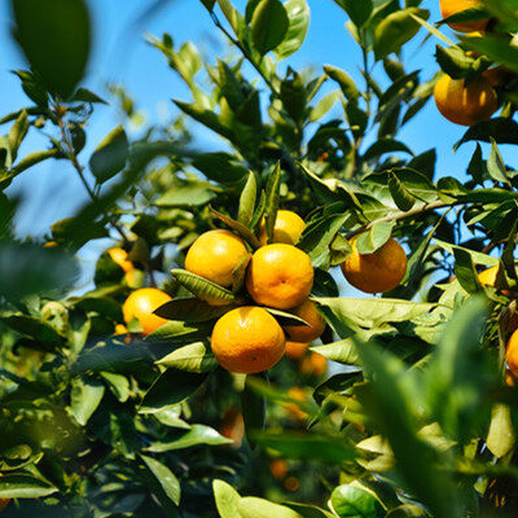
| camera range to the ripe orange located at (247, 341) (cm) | 67 |
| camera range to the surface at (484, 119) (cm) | 83 |
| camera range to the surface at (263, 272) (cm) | 68 |
